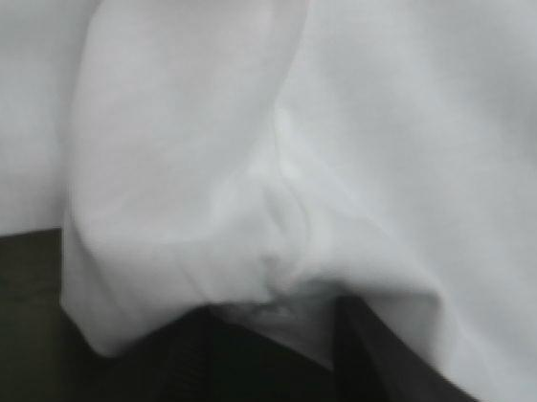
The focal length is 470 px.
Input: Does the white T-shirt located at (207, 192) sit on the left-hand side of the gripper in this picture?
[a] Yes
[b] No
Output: [a]
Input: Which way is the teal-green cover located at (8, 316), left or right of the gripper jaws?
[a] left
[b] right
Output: [a]
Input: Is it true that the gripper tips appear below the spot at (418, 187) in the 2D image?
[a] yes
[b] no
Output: [a]
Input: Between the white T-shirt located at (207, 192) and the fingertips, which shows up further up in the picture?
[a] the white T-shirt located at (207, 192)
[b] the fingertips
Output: [a]
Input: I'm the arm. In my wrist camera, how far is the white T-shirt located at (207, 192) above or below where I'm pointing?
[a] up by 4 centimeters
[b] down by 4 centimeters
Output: [a]
